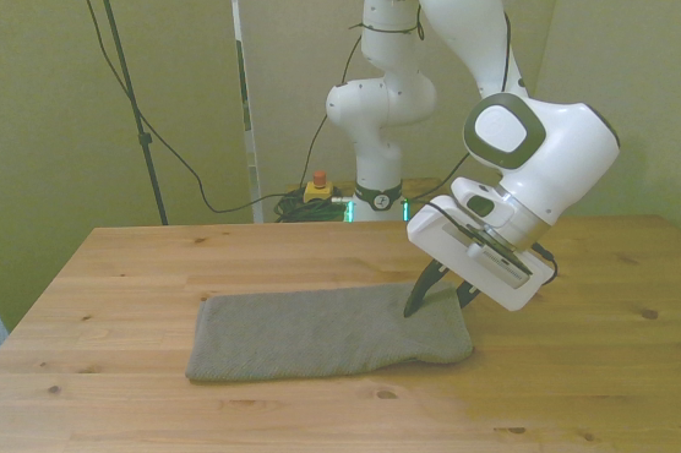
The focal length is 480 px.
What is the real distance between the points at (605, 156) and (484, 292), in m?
0.22
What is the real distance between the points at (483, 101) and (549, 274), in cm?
25.1
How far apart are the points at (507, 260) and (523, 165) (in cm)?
12.7
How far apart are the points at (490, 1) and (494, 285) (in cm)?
39.0
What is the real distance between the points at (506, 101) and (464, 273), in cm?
22.5
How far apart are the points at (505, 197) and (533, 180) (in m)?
0.04
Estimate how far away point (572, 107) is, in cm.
57.1
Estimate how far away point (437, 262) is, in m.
0.66
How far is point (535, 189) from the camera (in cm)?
58.1
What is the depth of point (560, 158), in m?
0.56
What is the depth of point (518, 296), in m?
0.66
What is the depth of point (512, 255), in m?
0.64
